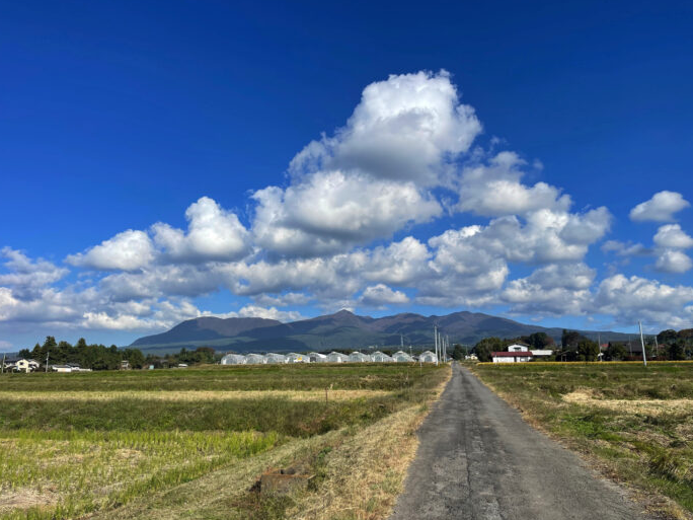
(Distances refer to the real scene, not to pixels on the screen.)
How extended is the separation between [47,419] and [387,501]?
106ft

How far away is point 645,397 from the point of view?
127 feet

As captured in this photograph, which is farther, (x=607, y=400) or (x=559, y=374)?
(x=559, y=374)

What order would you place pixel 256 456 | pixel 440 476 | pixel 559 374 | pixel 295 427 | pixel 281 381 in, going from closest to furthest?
pixel 440 476 → pixel 256 456 → pixel 295 427 → pixel 281 381 → pixel 559 374

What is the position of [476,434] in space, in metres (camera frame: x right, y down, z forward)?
(5.51, 7.40, 18.70)

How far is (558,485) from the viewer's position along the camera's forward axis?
1099 cm

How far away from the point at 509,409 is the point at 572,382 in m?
32.6

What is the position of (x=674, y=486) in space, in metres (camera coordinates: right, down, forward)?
(8.14, 5.62, 10.94)

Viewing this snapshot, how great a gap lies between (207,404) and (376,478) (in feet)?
85.9

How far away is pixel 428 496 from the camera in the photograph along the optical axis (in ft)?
33.7

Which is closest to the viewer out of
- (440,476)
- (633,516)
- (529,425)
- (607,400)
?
(633,516)

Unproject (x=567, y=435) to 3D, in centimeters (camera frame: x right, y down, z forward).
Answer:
(895, 711, 1784)

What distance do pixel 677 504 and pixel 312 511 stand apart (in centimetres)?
781

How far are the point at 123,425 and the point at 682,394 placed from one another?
45.0 m

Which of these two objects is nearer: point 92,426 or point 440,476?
point 440,476

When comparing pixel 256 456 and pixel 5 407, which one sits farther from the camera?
pixel 5 407

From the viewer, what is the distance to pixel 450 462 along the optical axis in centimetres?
1354

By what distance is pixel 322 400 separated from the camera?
36810mm

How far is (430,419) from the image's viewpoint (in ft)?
77.8

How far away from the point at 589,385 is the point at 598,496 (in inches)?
1820

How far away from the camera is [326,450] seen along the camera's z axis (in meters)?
15.5

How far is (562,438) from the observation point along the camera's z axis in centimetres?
1731

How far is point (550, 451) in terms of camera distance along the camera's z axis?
14990 millimetres
